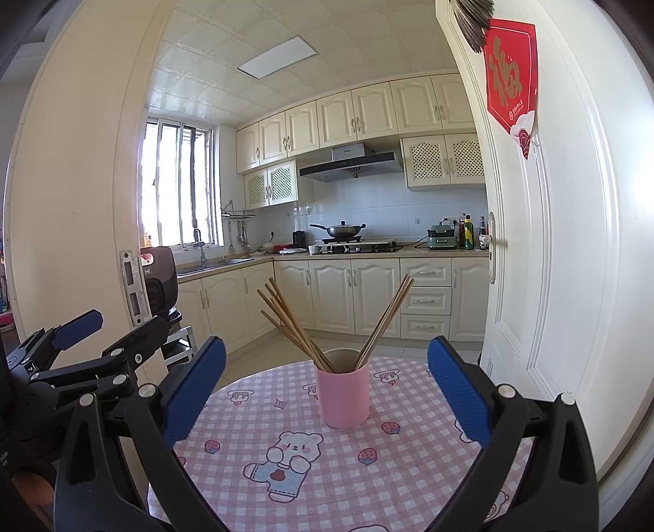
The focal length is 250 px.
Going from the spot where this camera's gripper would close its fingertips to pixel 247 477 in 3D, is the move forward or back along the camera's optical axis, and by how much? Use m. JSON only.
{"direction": "forward", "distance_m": 0.100}

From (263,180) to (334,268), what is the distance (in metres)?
1.34

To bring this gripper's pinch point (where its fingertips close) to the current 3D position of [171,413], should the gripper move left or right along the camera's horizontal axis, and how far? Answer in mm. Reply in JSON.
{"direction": "left", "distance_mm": 51}

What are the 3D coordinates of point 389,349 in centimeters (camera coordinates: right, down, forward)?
(51.1, 67.3, 193.0)

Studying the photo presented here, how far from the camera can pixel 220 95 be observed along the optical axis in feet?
5.80

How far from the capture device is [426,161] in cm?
185.1

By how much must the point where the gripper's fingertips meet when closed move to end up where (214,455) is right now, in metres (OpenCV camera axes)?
(-0.162, 0.235, 0.133)

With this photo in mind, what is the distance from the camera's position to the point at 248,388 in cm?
44.8

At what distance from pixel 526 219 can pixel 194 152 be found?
2820 mm

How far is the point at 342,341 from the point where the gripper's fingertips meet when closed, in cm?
213.7

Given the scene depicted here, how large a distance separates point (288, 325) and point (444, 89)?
7.248ft

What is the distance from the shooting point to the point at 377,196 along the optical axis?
2.37 meters

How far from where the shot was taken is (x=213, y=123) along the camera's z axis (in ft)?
7.57

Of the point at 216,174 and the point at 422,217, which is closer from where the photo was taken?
the point at 422,217

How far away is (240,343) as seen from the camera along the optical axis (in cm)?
198.6

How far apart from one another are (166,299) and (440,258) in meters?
1.70

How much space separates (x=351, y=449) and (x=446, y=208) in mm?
2232

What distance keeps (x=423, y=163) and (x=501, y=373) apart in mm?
1759

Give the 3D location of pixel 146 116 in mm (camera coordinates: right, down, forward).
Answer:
(-1659, -1390, 1576)

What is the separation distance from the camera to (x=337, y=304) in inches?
85.19

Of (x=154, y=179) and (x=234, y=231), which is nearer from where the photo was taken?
(x=154, y=179)

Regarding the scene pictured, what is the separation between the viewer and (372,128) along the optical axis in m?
1.90

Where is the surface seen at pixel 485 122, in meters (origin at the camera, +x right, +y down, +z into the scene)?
(0.529, -0.478, 0.611)

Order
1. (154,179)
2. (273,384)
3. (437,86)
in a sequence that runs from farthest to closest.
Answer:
(154,179), (437,86), (273,384)

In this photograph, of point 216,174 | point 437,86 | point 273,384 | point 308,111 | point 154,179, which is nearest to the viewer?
point 273,384

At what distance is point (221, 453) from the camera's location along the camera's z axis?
26.9cm

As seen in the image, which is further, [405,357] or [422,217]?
[422,217]
